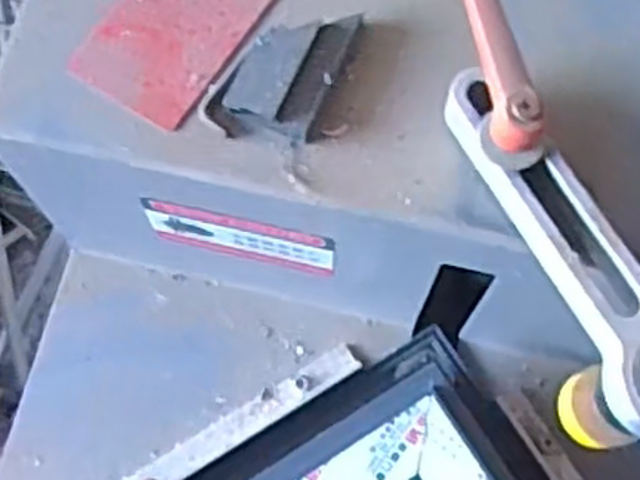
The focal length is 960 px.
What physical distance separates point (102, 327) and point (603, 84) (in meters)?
0.359

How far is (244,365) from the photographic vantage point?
2.092ft

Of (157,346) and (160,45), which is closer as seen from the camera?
(160,45)

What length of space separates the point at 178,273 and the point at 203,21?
22.2cm

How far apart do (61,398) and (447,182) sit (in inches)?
12.39

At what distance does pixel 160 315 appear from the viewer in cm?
64.6

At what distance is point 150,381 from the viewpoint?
2.089 ft

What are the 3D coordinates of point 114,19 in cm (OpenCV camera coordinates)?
(-10.4, -11.1, 47.6)

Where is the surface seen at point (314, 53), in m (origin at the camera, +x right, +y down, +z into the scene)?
(-0.003, -0.090, 0.459)

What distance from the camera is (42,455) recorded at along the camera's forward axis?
616mm

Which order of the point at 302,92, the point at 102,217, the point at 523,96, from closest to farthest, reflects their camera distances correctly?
the point at 523,96 < the point at 302,92 < the point at 102,217

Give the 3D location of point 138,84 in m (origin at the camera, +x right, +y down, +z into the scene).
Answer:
(-0.090, -0.076, 0.468)

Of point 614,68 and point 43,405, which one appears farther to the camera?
point 43,405

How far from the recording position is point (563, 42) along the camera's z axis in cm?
47.1

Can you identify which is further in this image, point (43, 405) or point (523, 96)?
point (43, 405)

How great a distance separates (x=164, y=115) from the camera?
1.521 feet

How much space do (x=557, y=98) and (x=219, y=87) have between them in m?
0.162

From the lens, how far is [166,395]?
2.082 ft

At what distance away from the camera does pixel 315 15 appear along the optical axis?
477 mm

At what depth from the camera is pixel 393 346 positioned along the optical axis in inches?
25.10

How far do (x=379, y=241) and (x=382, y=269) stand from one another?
0.061 ft

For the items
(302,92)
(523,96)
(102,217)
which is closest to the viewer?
(523,96)

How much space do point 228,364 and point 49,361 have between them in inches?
4.59
